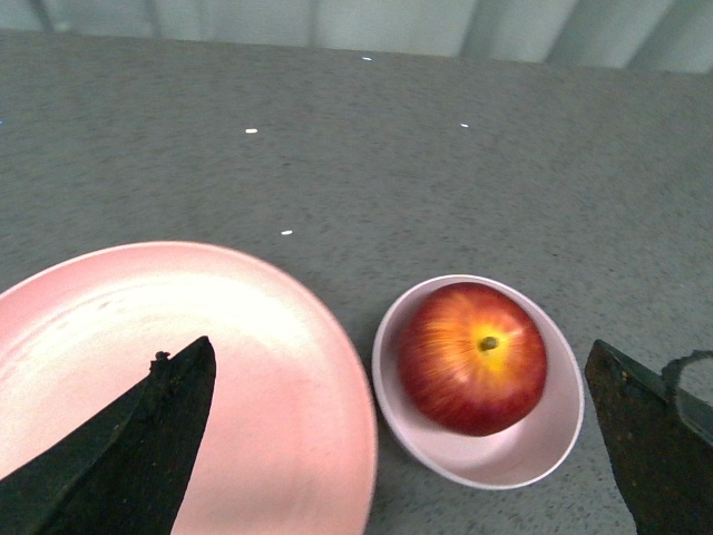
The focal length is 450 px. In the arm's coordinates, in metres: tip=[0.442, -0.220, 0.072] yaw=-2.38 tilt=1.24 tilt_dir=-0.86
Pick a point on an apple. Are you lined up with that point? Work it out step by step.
Apple: pixel (471, 367)
Going straight down, the gripper lands at: (324, 515)
Offset right in the picture ≈ 0.062 m
Offset up in the picture ≈ 0.053 m
Picture right, in the arm's axes = (cos(yaw), sin(yaw)) = (cos(-2.38), sin(-2.38)) = (-0.724, -0.690)
Picture up, in the arm's axes = (-sin(yaw), cos(yaw)) = (0.690, -0.724)
Move = offset right × picture right + offset up × picture up = 0.062 × (-0.724, -0.690) + 0.053 × (0.690, -0.724) = (-0.008, -0.081) m
New position = tip + move = (0.442, -0.220) + (-0.008, -0.081) = (0.434, -0.301) m
Distance to move = √((-0.008)² + (-0.081)²) = 0.081 m
Lined up (within 0.02 m)? 0.081 ≥ 0.02, so no
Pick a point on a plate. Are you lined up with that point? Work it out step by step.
Plate: pixel (285, 463)
Going straight down, the gripper lands at: (324, 515)
Offset right in the picture ≈ -0.021 m
Offset up in the picture ≈ 0.024 m
Picture right, in the arm's axes = (cos(yaw), sin(yaw)) = (cos(-2.38), sin(-2.38)) = (-0.724, -0.690)
Picture up, in the arm's axes = (-sin(yaw), cos(yaw)) = (0.690, -0.724)
Move = offset right × picture right + offset up × picture up = -0.021 × (-0.724, -0.690) + 0.024 × (0.690, -0.724) = (0.032, -0.003) m
New position = tip + move = (0.442, -0.220) + (0.032, -0.003) = (0.474, -0.223) m
Distance to move = √(0.032² + (-0.003)²) = 0.032 m
Lined up (within 0.02 m)? 0.032 ≥ 0.02, so no
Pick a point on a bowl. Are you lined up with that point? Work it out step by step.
Bowl: pixel (514, 457)
Going straight down, the gripper lands at: (324, 515)
Offset right in the picture ≈ 0.101 m
Offset up in the picture ≈ 0.029 m
Picture right, in the arm's axes = (cos(yaw), sin(yaw)) = (cos(-2.38), sin(-2.38)) = (-0.724, -0.690)
Picture up, in the arm's axes = (-sin(yaw), cos(yaw)) = (0.690, -0.724)
Move = offset right × picture right + offset up × picture up = 0.101 × (-0.724, -0.690) + 0.029 × (0.690, -0.724) = (-0.053, -0.091) m
New position = tip + move = (0.442, -0.220) + (-0.053, -0.091) = (0.389, -0.311) m
Distance to move = √((-0.053)² + (-0.091)²) = 0.105 m
Lined up (within 0.02 m)? 0.105 ≥ 0.02, so no
